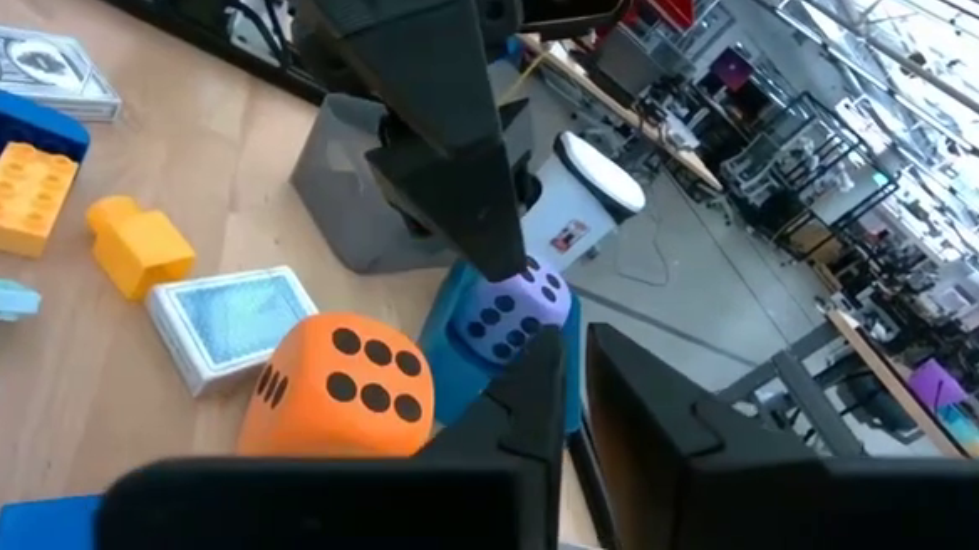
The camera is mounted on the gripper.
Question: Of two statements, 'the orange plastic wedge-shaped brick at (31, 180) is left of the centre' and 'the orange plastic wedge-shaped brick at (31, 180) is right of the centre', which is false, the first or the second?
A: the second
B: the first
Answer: A

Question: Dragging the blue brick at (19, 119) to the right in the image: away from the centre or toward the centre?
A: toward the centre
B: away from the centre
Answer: A

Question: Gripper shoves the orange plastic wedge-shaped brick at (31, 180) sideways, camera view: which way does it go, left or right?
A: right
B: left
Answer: B

